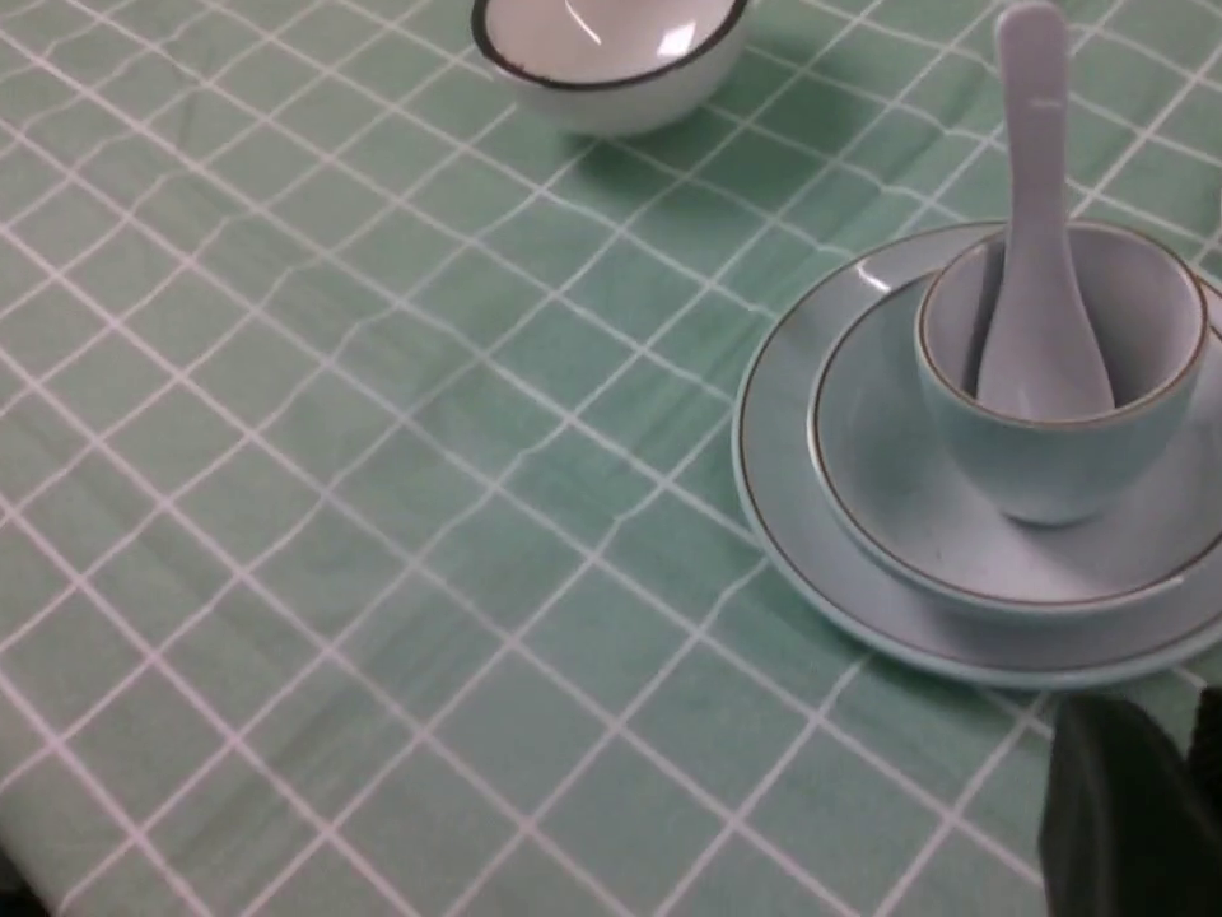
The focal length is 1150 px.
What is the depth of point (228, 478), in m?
0.43
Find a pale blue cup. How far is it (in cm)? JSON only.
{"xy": [1049, 466], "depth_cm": 31.1}
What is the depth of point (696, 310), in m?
0.45
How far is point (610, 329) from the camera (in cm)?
44.5
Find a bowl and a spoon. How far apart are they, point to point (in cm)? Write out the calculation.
Bowl: at (607, 49), depth ≈ 50.3 cm
Spoon: at (1043, 377), depth ≈ 33.3 cm
Difference across the image ≈ 21.4 cm
Depth difference = 50.3 - 33.3 = 17.0 cm
Distance = sqrt(difference across the image^2 + depth difference^2) = sqrt(21.4^2 + 17.0^2) = 27.3 cm
